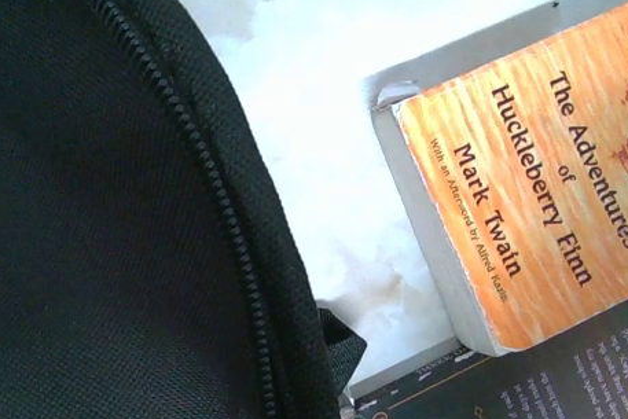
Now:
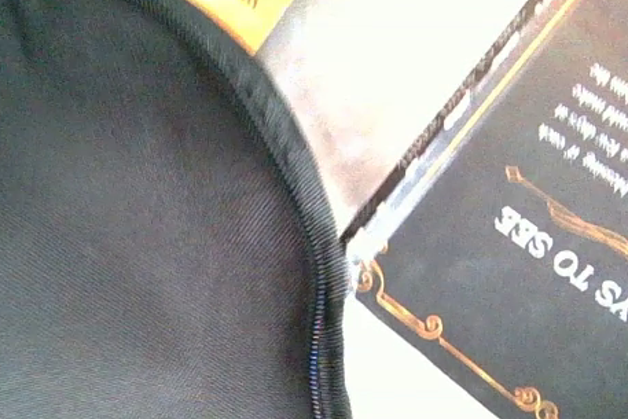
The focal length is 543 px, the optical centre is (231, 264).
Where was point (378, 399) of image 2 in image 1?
out of view
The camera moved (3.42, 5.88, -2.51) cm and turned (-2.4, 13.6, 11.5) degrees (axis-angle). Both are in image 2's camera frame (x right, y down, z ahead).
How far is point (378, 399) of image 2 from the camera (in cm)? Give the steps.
Match in image 1: out of view, so can't triangulate
Estimated depth ≈ 31.0 cm
